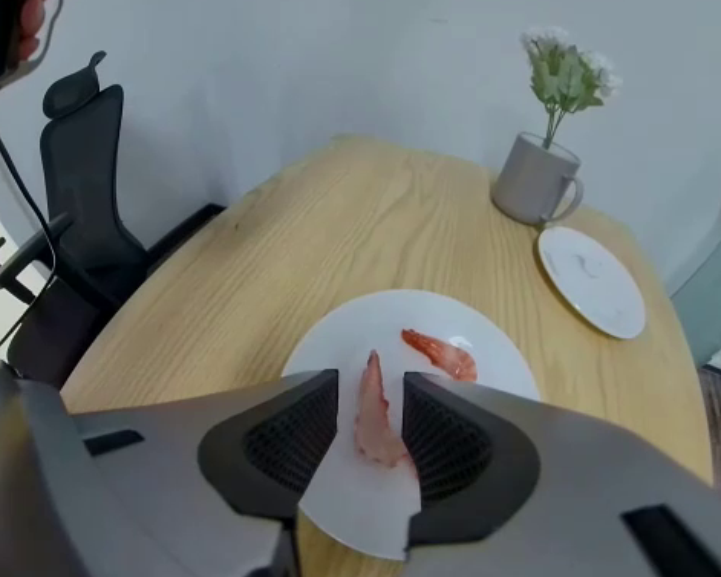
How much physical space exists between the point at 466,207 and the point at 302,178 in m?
0.217

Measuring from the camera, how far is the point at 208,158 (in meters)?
0.776

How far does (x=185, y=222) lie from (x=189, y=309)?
1.092 metres

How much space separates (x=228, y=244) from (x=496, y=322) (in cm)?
25.1

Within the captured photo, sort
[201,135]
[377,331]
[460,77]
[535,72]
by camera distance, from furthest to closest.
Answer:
[201,135]
[460,77]
[535,72]
[377,331]

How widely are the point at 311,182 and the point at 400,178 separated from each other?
0.395 ft

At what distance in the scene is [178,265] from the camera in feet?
0.621

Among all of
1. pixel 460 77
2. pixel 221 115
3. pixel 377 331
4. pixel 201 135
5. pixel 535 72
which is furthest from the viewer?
pixel 201 135

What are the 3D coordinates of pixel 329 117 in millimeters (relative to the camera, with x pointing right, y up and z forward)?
(-98, 502, 575)

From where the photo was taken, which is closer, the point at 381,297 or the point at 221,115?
the point at 381,297

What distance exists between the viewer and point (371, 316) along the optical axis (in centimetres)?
15.6

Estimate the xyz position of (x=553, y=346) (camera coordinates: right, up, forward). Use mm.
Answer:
(159, -52, 155)

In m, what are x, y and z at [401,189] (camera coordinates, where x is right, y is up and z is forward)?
(0.052, 0.128, 0.276)

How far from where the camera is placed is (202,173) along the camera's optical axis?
837 millimetres

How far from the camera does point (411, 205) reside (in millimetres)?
254

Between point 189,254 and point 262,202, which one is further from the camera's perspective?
point 262,202

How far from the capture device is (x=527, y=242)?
0.227m

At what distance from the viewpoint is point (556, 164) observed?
0.171 m

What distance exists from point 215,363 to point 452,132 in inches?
27.72

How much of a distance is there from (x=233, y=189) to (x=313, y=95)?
0.527 meters

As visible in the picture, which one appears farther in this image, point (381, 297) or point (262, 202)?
point (262, 202)

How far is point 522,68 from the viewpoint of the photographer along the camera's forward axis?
1.110 feet

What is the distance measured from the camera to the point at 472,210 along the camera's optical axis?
25.6 centimetres
